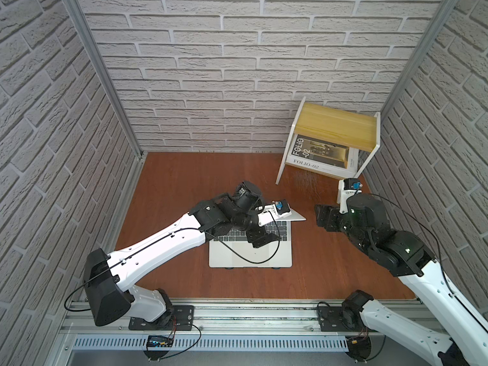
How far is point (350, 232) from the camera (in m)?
0.552
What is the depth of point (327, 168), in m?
0.917
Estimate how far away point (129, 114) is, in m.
1.084
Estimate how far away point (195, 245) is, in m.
0.495
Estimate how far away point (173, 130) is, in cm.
115.6
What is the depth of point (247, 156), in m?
1.223
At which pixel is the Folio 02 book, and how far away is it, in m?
(308, 151), 0.962 m
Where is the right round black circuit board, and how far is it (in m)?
(358, 346), 0.726 m
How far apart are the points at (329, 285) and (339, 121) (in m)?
0.604
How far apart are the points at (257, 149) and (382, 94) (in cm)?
61.3
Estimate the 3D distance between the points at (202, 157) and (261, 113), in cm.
38.4
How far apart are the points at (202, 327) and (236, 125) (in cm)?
83.3
